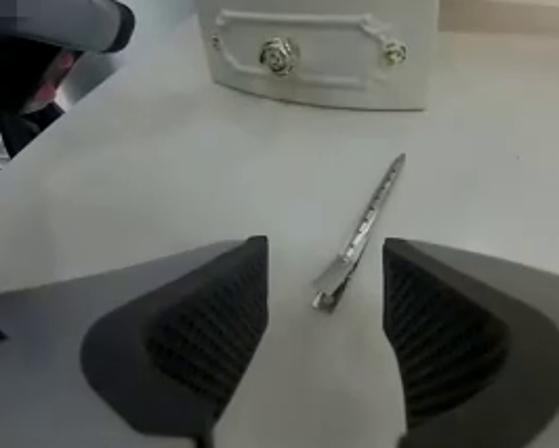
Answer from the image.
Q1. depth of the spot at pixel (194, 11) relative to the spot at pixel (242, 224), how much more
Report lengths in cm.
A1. 29.3

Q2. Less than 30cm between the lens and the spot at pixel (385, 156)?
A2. yes

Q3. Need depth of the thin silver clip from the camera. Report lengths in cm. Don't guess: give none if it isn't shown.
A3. 14.9

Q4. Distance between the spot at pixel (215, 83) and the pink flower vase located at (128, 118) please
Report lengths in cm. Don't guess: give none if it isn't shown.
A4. none

